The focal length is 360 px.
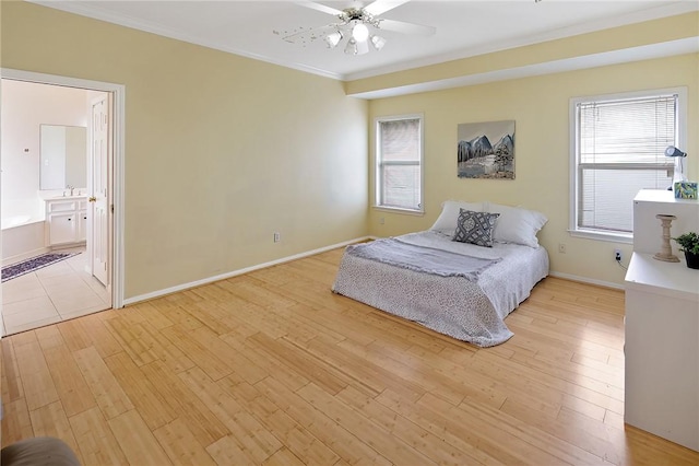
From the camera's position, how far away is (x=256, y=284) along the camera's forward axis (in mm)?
4176

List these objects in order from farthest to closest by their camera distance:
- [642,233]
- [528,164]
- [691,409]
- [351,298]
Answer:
[528,164] → [351,298] → [642,233] → [691,409]

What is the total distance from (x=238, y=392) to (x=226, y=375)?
0.22 meters

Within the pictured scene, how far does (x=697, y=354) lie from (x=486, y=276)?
1.44 m

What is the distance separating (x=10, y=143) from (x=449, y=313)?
6.92 metres

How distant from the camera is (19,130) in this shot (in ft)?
18.6

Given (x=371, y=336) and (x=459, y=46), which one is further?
(x=459, y=46)

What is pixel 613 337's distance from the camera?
2842 mm

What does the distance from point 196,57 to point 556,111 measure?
4090 millimetres

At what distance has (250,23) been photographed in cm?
343

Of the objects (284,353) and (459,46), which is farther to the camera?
(459,46)

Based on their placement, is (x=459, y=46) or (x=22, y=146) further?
(x=22, y=146)

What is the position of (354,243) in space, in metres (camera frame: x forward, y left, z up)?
(6.06, -0.08, -0.17)

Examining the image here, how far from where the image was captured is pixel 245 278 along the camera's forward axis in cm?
441

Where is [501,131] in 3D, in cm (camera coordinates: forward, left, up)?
(462, -195, 129)

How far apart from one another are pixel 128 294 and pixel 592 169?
16.9ft

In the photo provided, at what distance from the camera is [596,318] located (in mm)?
3191

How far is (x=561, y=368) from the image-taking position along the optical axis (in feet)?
7.99

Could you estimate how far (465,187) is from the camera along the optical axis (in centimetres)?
510

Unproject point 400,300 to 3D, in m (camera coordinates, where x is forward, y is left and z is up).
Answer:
(3.28, -0.46, -0.61)

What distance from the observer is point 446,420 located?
6.40ft

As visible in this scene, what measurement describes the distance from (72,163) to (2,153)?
3.08 feet

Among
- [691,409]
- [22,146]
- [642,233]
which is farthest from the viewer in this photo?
[22,146]
